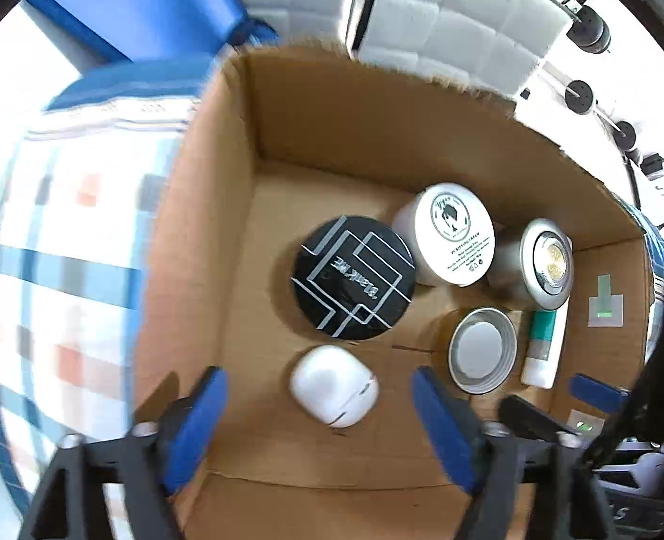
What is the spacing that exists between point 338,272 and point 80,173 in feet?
0.775

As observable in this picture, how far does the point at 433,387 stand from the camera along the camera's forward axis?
0.093 meters

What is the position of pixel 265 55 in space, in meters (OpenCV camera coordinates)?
(-0.026, -0.092, 0.097)

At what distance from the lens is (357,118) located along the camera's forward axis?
138mm

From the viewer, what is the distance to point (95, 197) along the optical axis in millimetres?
172

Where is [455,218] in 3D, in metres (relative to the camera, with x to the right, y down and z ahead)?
(0.076, -0.032, 0.166)

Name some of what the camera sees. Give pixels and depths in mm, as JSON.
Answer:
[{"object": "white cream jar", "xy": [454, 234], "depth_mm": 165}, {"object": "black jar", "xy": [353, 277], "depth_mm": 161}, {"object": "small white case", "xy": [334, 386], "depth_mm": 159}]

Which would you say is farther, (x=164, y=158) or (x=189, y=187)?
(x=164, y=158)

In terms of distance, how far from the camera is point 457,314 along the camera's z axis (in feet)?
0.657

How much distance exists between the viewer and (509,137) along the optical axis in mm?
122

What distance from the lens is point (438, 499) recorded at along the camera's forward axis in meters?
0.166

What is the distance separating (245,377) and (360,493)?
0.126m

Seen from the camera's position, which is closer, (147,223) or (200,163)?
(200,163)

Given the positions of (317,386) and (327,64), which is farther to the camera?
(317,386)

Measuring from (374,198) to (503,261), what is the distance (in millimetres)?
102

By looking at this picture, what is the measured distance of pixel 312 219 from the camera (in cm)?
19.2

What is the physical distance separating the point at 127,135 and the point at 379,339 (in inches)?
10.20

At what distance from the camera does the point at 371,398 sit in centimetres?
16.5
